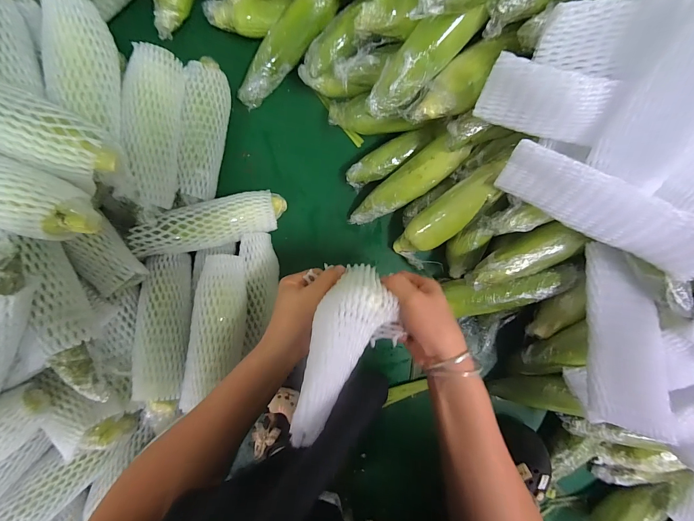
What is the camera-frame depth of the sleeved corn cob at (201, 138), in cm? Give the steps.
Opposite edges: (208, 57), (199, 201)
Actual span parallel to the image plane ≈ 22.1 cm
Span in the image = √((208 - 199)² + (201 - 57)²) = 144 px
Focal length ≈ 300 px
Distance = focal length × actual span / span in the image = 300 × 22.1 / 144 = 46.0 cm
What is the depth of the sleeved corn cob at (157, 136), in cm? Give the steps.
Opposite edges: (157, 45), (143, 207)
Actual span parallel to the image plane ≈ 21.9 cm
Span in the image = √((157 - 143)² + (207 - 45)²) = 163 px
Distance = focal length × actual span / span in the image = 300 × 21.9 / 163 = 40.3 cm
